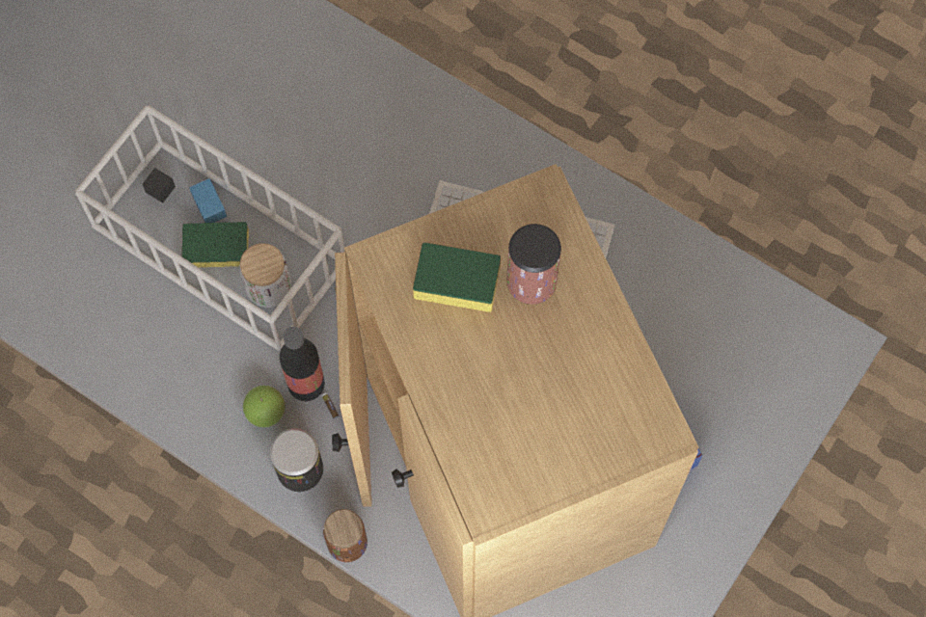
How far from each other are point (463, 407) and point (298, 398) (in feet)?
2.04

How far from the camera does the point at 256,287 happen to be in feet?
9.27

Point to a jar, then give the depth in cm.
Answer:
[264,275], 281.2 cm

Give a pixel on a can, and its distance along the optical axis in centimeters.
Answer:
(296, 460), 270.5 centimeters

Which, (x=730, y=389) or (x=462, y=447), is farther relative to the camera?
(x=730, y=389)

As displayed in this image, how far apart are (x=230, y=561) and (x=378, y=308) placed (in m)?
1.41

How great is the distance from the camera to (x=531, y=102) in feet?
12.96

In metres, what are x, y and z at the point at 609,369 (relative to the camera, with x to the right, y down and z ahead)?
(0.188, 0.079, 2.298)

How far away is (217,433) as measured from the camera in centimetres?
283.4

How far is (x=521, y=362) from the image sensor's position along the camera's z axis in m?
2.30

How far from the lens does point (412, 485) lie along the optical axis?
263.0cm

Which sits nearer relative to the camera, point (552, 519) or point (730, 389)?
point (552, 519)

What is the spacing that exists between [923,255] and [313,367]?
64.83 inches

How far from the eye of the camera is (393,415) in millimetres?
2833

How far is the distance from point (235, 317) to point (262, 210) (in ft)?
0.63

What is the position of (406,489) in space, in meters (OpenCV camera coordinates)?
(-0.089, 0.284, 2.802)

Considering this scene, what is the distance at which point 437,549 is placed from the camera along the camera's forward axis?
2643 mm

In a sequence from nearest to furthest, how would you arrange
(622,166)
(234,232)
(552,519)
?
(552,519)
(234,232)
(622,166)

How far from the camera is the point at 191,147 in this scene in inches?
118.38
